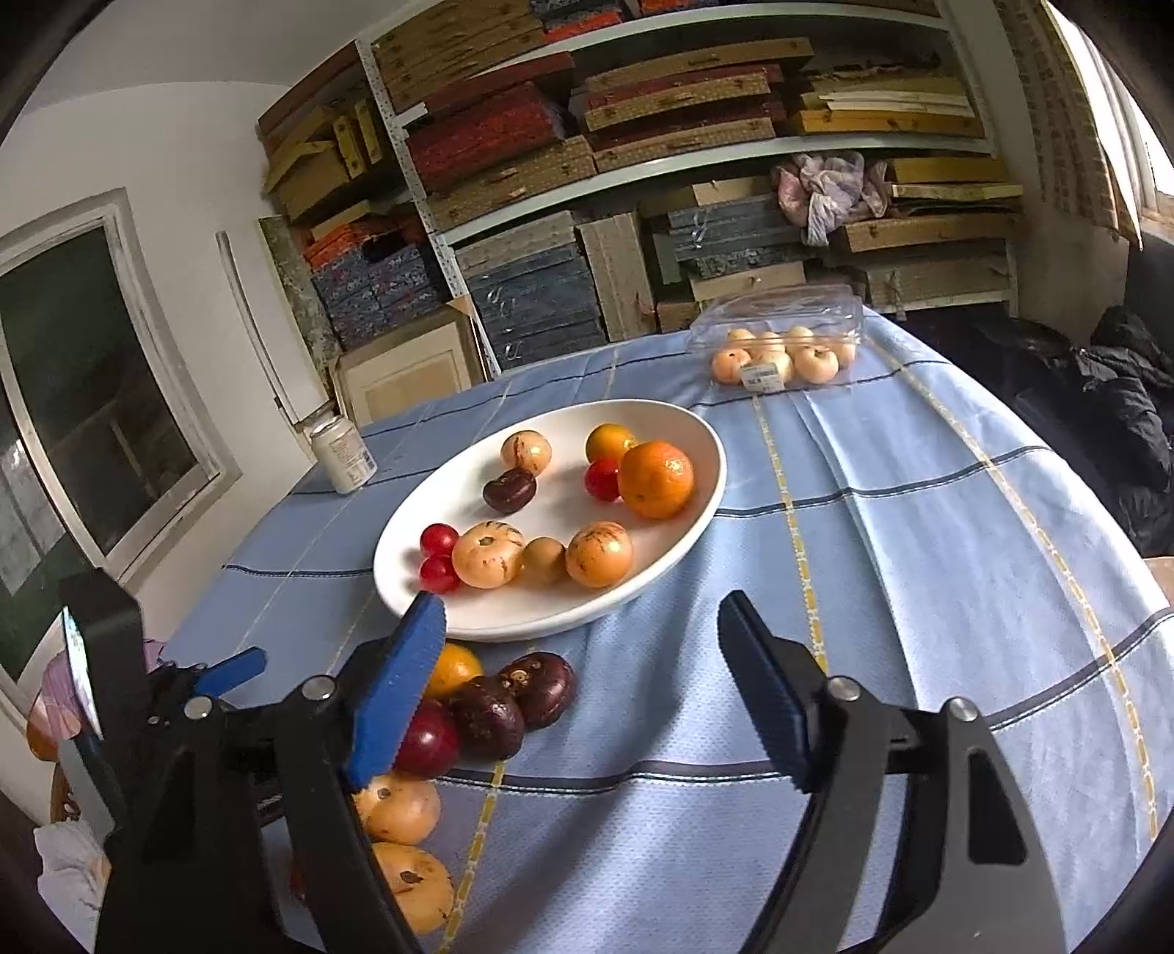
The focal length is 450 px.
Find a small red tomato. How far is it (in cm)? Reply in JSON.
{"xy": [601, 478], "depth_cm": 31.4}
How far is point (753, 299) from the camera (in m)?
0.423
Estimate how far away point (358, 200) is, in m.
1.393
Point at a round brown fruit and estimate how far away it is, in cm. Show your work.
Location: (601, 548)
Opposite edges: (566, 554), (632, 554)
Size in the image = 632 − 566 = 66 px
Real size ≈ 3.6 cm
Distance from the camera = focal length × real size ÷ size in the image = 450 × 3.6 ÷ 66 = 24.5 cm
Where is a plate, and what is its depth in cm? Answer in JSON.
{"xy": [470, 607], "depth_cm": 26.8}
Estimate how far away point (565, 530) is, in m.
0.314
